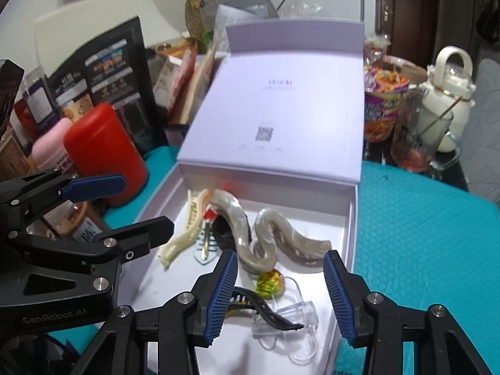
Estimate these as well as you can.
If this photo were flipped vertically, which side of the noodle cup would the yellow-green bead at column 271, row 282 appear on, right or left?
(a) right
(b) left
(b) left

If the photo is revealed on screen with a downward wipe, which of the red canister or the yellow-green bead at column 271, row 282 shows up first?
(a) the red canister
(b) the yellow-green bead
(a) the red canister

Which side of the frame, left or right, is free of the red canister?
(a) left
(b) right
(b) right

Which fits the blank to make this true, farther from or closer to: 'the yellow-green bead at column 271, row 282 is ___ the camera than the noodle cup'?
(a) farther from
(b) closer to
(b) closer to

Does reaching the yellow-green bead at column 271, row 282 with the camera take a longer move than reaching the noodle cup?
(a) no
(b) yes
(a) no

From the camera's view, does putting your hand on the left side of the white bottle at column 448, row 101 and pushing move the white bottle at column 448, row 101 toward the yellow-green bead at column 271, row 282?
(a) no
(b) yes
(a) no

